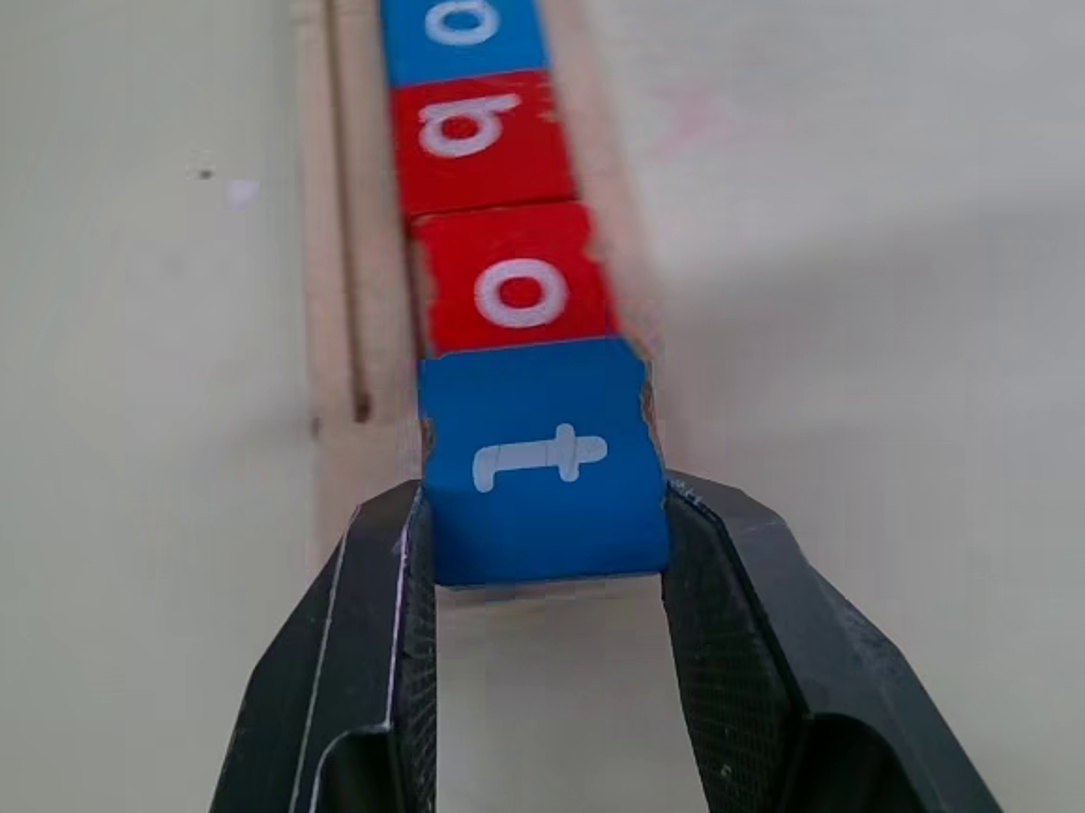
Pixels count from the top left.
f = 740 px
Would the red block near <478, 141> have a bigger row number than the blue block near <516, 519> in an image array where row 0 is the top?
No.
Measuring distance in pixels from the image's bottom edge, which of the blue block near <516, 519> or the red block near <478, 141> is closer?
The blue block.
